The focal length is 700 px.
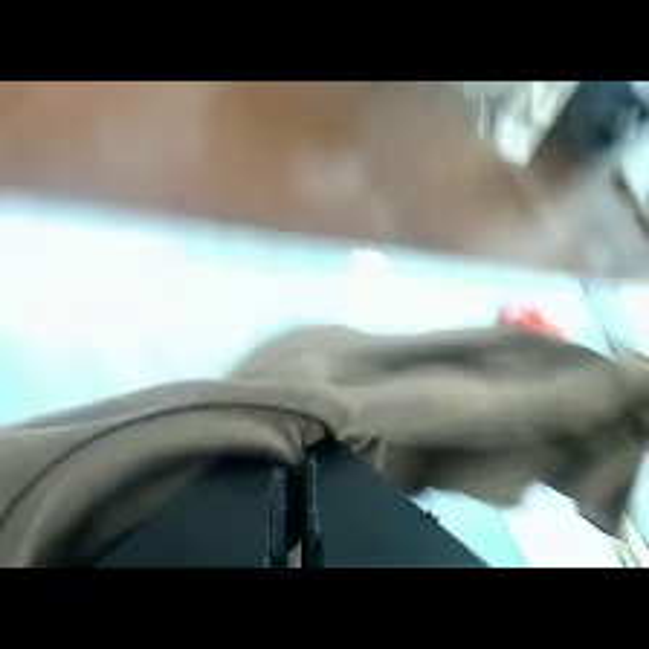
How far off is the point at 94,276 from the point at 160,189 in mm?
197

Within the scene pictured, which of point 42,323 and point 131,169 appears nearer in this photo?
point 42,323

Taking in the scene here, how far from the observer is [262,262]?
2.923 feet

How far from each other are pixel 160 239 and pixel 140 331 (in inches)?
5.73

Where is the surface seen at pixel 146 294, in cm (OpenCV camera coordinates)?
(-16.2, -4.3, 72.0)

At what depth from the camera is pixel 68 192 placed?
0.728m

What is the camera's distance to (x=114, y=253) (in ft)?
2.371

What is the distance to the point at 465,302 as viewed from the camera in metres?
1.224

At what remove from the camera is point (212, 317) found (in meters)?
0.769

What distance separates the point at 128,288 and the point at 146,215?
122 millimetres

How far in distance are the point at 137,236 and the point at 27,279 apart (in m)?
0.160

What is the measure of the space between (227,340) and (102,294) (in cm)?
14.7

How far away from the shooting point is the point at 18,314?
60.4 centimetres

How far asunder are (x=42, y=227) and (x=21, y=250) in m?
0.042

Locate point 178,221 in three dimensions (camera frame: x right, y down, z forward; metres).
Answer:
(-0.147, -0.135, 0.825)

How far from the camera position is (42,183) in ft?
2.329

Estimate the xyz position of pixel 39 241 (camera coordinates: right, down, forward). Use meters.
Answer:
(-0.251, -0.090, 0.664)

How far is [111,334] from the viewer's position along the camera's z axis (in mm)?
659

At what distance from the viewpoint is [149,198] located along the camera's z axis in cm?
81.4
